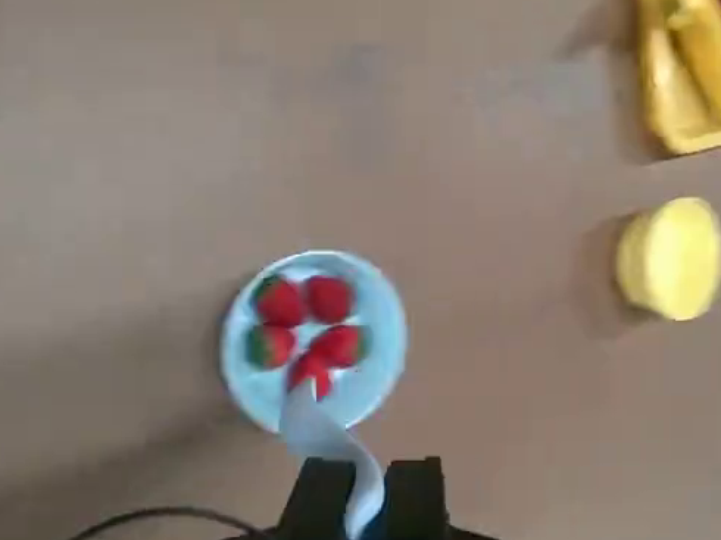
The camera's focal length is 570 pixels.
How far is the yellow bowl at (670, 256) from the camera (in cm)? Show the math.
Actual size ≈ 11.2 cm
Edges: (669, 200), (669, 320)
Apparent size = 320 - 200 = 120 px
Depth = focal length * actual size / apparent size = 570 * 11.2 / 120 = 53.2 cm
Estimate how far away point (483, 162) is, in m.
0.471
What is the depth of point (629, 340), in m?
0.587
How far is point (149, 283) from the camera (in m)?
0.348
